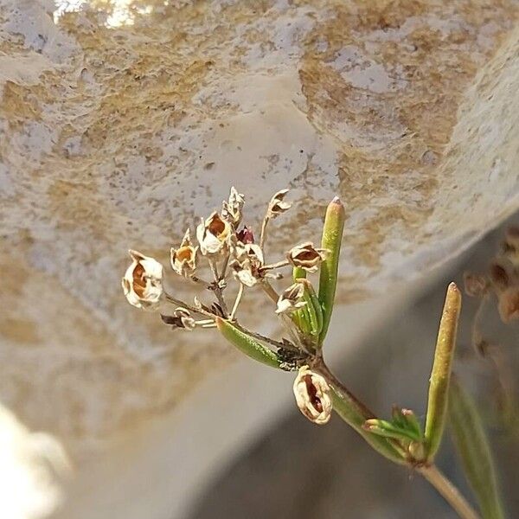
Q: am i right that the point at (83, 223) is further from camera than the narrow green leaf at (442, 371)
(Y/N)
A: Y.
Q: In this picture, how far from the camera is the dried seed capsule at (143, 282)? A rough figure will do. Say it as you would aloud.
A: Eighty millimetres.
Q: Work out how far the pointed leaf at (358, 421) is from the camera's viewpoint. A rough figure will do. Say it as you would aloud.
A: Ninety millimetres.
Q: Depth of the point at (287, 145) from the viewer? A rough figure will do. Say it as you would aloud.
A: One hundred two millimetres.
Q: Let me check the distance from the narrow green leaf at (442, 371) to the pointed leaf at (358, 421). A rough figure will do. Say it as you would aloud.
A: Eight millimetres.
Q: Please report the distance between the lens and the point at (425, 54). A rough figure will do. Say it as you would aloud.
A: Eighty-nine millimetres.
